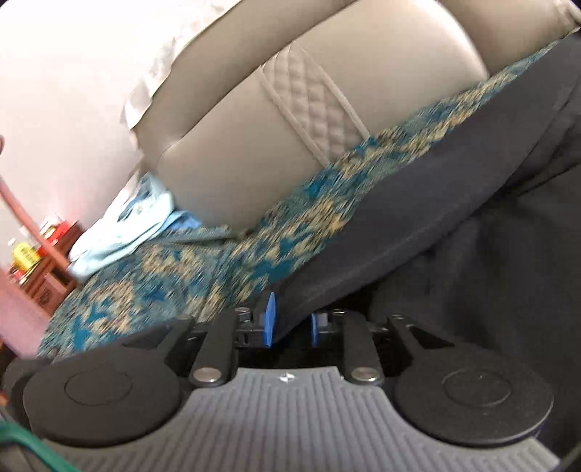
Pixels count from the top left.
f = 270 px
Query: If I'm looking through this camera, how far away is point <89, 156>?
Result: It's about 0.802 m away.
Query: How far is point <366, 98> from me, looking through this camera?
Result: It's about 0.370 m away.
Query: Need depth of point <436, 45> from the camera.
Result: Its depth is about 0.315 m.
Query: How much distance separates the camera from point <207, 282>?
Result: About 0.432 m.
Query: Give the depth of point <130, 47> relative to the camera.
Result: Its depth is about 0.564 m.
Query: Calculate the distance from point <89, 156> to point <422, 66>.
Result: 1.076 m
